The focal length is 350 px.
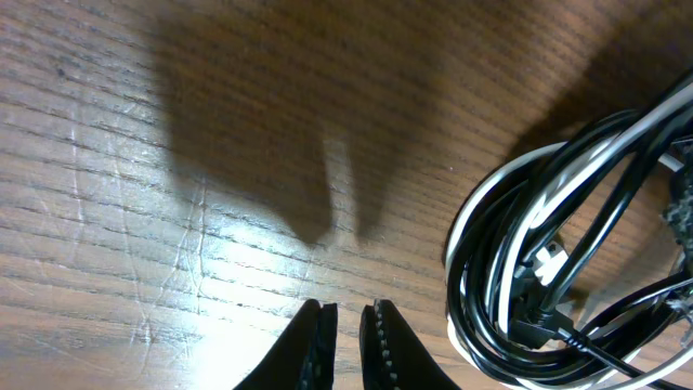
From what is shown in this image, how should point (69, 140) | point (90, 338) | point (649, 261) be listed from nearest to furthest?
point (69, 140), point (90, 338), point (649, 261)

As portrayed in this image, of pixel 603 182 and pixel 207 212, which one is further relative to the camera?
pixel 603 182

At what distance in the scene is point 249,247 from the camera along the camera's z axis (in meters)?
0.105

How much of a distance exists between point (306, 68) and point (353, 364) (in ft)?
0.367

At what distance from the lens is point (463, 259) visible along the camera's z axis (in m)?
0.119

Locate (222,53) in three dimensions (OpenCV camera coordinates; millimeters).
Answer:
(-29, -33, 81)

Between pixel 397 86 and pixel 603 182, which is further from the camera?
pixel 603 182

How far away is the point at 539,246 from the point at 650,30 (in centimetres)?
7.2

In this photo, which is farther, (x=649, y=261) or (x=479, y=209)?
(x=649, y=261)

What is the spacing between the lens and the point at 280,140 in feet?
0.305

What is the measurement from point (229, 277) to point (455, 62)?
0.297ft

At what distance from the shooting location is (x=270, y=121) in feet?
0.296

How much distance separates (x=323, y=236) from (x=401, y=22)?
0.064 meters

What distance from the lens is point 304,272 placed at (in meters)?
0.114

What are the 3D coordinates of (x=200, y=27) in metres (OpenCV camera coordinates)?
(-0.033, -0.037, 0.078)

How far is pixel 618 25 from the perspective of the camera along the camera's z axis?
3.97 inches

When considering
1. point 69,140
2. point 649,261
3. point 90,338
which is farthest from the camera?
point 649,261

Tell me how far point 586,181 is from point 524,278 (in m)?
0.039

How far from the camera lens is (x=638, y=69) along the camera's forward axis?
4.28 inches

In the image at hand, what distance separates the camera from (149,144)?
0.086 m

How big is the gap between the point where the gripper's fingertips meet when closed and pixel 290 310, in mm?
31

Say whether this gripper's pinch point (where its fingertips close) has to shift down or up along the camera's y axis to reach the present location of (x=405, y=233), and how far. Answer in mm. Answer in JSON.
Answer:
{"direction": "up", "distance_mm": 21}

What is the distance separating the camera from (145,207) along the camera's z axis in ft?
0.303

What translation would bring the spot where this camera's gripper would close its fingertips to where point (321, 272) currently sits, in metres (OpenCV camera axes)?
(-0.008, -0.009, 0.020)

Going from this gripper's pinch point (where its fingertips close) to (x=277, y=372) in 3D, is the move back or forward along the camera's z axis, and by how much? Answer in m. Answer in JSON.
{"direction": "back", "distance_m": 0.036}

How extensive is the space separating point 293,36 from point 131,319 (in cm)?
9.5

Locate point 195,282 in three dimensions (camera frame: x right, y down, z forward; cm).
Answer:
(-4.7, 2.6, 10.6)
